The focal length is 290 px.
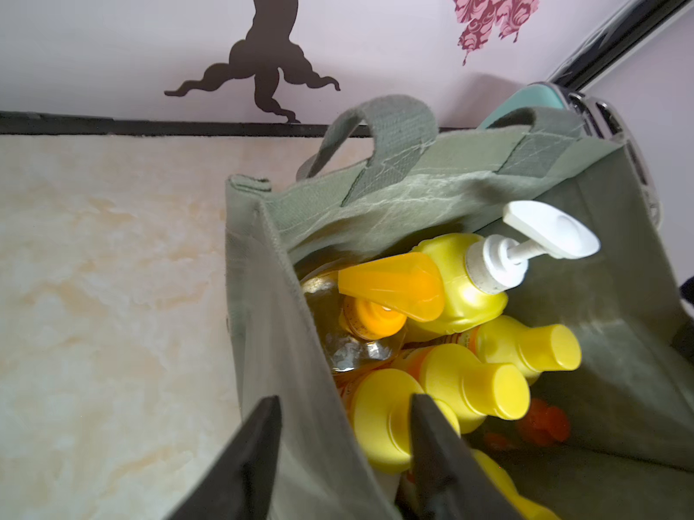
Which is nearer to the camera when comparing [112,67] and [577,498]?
[577,498]

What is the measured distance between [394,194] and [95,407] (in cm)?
33.5

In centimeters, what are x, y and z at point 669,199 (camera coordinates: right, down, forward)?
(56.9, -10.1, 51.9)

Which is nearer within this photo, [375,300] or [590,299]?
[375,300]

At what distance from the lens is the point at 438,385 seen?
197mm

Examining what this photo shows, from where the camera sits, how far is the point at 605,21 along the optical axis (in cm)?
51.9

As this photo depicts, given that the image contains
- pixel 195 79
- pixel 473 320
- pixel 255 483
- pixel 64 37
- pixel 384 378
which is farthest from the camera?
pixel 195 79

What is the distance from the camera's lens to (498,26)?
1.495 ft

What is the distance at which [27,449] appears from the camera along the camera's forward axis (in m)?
0.25

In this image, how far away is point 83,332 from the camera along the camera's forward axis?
0.949ft

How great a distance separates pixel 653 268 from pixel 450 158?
0.14 m

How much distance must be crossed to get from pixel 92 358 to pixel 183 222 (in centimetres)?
15.9

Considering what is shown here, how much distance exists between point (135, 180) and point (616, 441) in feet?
1.69

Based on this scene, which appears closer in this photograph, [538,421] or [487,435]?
[538,421]

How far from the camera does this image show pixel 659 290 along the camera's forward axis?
0.17 meters

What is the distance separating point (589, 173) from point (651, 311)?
0.09 m

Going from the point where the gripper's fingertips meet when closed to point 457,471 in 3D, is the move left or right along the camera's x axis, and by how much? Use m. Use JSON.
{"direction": "right", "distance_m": 0.026}

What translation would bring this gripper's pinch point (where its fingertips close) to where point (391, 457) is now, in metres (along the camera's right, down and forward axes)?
(0.027, 0.060, 0.076)

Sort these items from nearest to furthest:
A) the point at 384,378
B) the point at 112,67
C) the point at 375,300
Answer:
the point at 375,300 → the point at 384,378 → the point at 112,67

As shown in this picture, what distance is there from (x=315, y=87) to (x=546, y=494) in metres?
0.51

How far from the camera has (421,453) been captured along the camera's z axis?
84mm

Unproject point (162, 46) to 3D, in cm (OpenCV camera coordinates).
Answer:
(-21.5, -23.3, 32.5)

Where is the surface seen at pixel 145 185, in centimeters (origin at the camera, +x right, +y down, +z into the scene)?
(-24.8, -8.6, 35.0)

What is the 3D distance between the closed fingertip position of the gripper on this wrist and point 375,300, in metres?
0.05

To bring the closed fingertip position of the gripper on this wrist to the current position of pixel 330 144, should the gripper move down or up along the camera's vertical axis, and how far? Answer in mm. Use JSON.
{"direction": "up", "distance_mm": 93}

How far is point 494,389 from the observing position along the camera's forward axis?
0.565ft

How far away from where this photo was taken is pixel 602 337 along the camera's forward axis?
205 mm
